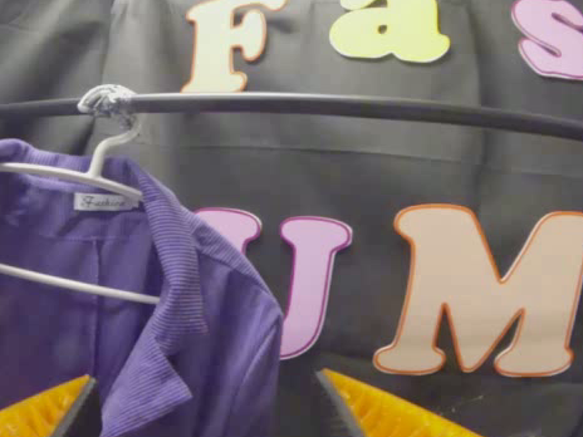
camera to the spot at pixel <513, 330> longer than camera to the spot at pixel <264, 417>?

yep

The spot at pixel <302, 352> or the spot at pixel <293, 102>, farther from camera?

spot at pixel <302, 352>

How far from the camera would you say the spot at pixel <37, 344> is, in mm? Leave out the unit.

233

Distance of the spot at pixel <473, 393> from the lens, in mm? Leave out the unit.

546

Give me the depth of the spot at pixel <460, 327>. Answer in mm. Leave out the unit.

558

Estimate, in the real 3D scene, the distance from the spot at pixel <513, 330> to the spot at pixel <293, 102>. Answer in mm. Leave out the unit.

525

